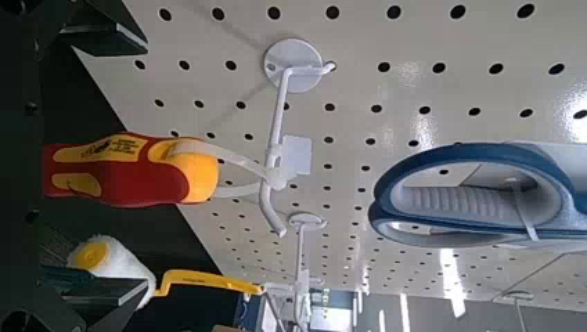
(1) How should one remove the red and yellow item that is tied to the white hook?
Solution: Release the tie before pulling it away
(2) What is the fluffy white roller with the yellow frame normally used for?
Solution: Applying paint to surfaces
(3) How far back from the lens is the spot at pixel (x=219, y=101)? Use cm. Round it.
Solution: 20
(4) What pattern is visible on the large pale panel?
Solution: The panel has a regular pattern of small, dark round holes.
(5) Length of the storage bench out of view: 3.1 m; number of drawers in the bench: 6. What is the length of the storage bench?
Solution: 3.1 m
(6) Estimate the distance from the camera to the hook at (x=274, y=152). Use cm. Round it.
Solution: 13
